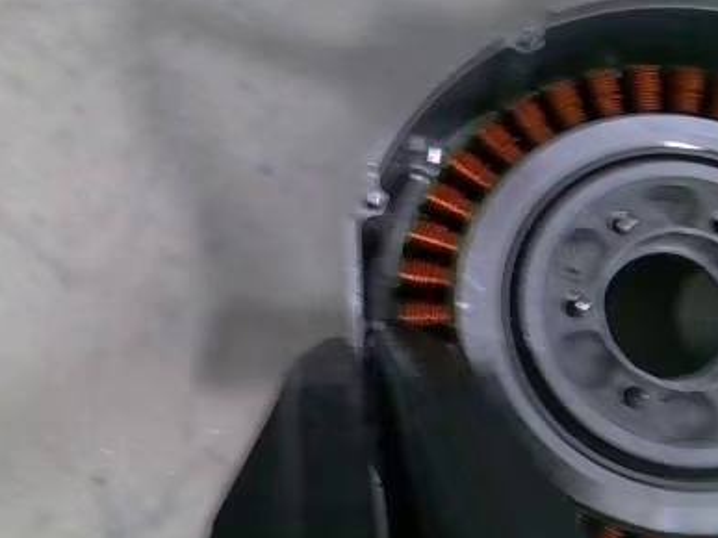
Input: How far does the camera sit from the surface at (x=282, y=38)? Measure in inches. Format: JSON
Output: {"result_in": 6}
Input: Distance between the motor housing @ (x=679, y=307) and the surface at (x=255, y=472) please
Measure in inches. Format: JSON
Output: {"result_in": 3}
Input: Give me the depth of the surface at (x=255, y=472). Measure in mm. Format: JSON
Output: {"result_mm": 68}
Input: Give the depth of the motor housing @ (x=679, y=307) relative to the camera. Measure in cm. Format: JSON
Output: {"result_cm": 11}
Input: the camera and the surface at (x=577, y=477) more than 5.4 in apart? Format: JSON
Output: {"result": false}
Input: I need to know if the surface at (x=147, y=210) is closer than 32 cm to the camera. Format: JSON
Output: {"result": true}
